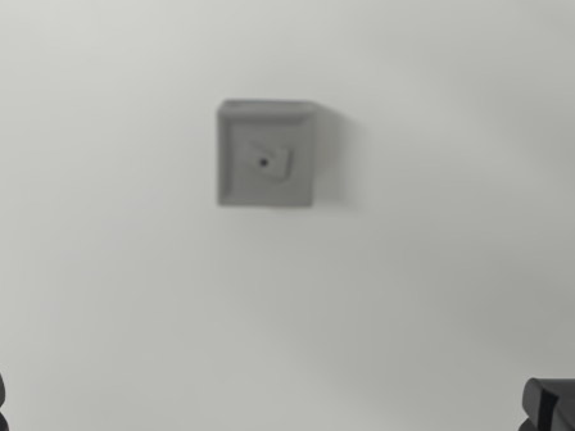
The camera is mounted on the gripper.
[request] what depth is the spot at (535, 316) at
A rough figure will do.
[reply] About 44 cm.
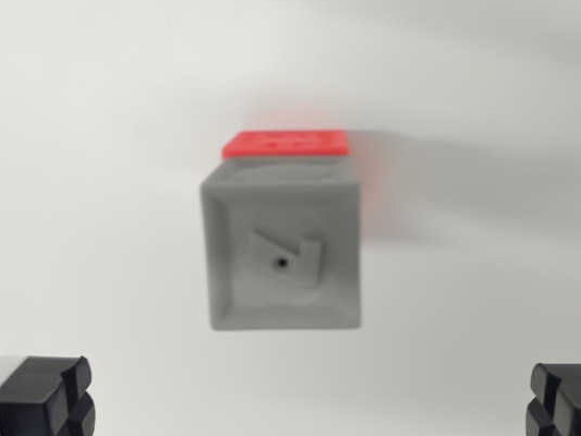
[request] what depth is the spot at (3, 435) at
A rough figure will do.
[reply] About 9 cm.
